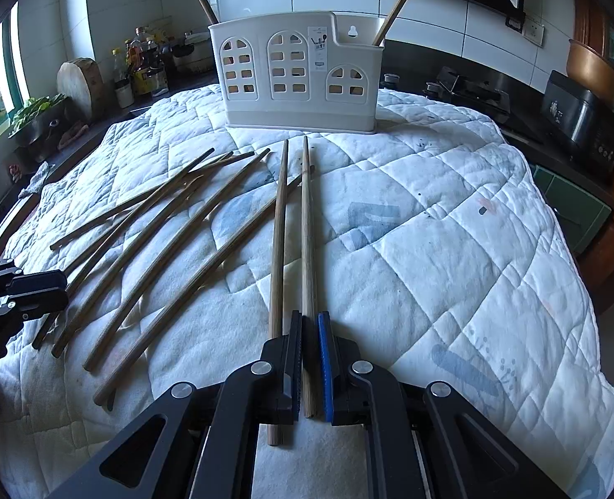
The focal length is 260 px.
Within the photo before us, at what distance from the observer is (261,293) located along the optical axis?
0.456 ft

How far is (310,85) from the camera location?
232 millimetres

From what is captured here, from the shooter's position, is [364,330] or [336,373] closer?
[336,373]

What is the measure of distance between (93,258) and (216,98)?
1.275ft

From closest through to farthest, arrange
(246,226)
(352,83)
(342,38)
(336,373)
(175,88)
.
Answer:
(336,373), (246,226), (342,38), (352,83), (175,88)

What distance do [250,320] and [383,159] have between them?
0.622ft

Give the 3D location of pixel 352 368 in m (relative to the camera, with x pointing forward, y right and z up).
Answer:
(0.078, 0.015, -0.039)

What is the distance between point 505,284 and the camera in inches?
5.29

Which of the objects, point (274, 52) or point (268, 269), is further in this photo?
point (274, 52)

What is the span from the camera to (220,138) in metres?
0.271

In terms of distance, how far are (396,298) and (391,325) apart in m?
0.017

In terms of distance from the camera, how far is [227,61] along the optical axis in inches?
8.83

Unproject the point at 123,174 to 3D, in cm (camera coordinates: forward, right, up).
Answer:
(24.2, -22.3, 9.3)

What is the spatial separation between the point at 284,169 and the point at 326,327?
146 millimetres

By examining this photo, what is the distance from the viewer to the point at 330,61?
20.7cm

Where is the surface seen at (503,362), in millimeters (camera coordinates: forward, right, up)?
(101, 111, -63)

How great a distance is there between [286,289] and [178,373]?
75 millimetres

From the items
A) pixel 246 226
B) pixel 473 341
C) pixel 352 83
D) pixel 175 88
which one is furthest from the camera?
pixel 175 88

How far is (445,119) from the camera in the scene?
1.048ft

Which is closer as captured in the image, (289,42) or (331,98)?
(289,42)

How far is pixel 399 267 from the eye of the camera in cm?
14.7

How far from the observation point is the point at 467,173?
0.218 m
